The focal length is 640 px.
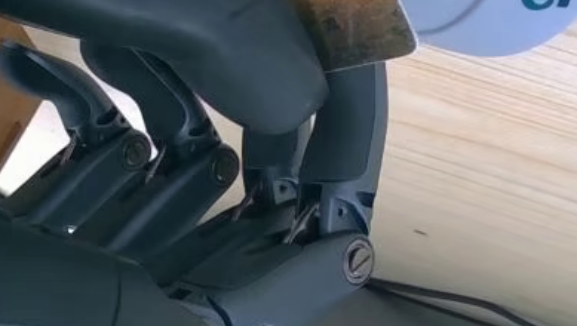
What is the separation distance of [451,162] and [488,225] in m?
0.053

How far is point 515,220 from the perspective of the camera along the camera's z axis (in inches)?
10.61

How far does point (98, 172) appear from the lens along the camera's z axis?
6.22 inches

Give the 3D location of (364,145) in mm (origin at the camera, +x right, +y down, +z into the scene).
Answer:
(16, -4, 135)

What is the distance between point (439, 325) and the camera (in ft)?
1.277

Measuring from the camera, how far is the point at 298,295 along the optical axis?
0.402ft

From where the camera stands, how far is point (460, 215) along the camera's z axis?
0.285m

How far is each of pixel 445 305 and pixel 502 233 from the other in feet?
0.395

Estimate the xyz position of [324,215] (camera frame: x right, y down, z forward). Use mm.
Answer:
(8, 11, 135)

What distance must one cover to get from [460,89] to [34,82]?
12.6 centimetres

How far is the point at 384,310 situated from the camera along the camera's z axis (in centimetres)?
39.2

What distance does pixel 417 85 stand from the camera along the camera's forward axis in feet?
0.687

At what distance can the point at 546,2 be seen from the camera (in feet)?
0.394

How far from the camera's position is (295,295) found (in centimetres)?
12.2

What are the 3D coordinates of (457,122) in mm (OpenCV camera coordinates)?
(59, -14, 221)
